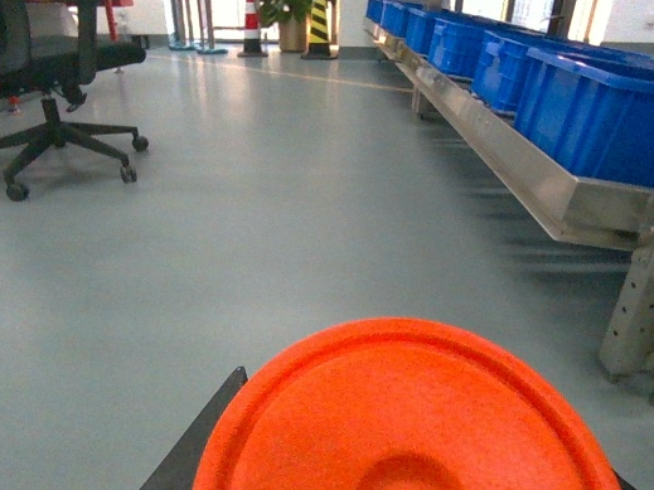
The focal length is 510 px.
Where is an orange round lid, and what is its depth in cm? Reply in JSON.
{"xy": [413, 465], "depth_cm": 6.6}
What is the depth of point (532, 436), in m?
0.066
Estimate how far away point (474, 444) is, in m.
0.066
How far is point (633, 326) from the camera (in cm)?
87.5
